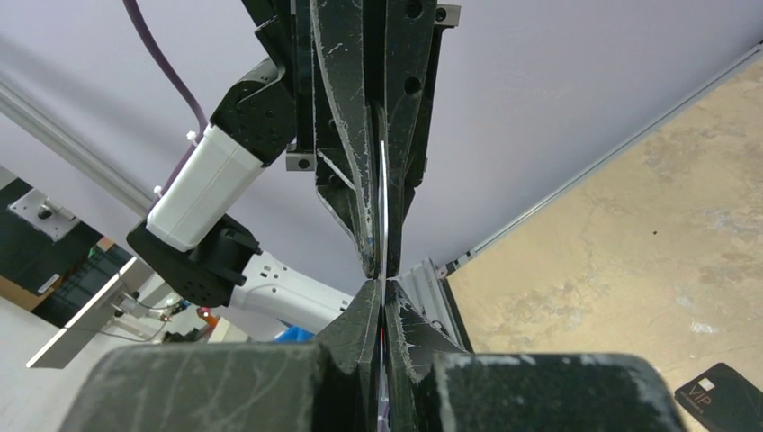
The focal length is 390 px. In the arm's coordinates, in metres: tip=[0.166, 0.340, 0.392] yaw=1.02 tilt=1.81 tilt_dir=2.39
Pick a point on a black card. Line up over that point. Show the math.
Black card: pixel (719, 396)
Where the gripper would land: below the image
Offset right in the image ≈ 0.103 m
Offset up in the image ≈ 0.119 m
Image right, in the arm's axes = (cos(yaw), sin(yaw)) = (cos(1.02), sin(1.02)) = (0.523, 0.852)
Image up, in the arm's axes = (-sin(yaw), cos(yaw)) = (-0.852, 0.523)
Move = offset right · image right + offset up · image up = 0.103 · (0.523, 0.852) + 0.119 · (-0.852, 0.523) = (-0.048, 0.150) m
Goal = tip + move = (0.166, 0.340) + (-0.048, 0.150) = (0.118, 0.490) m
Length of the move = √((-0.048)² + 0.150²) = 0.157 m
Lined up already (within 0.02 m)? 0.157 ≥ 0.02, so no
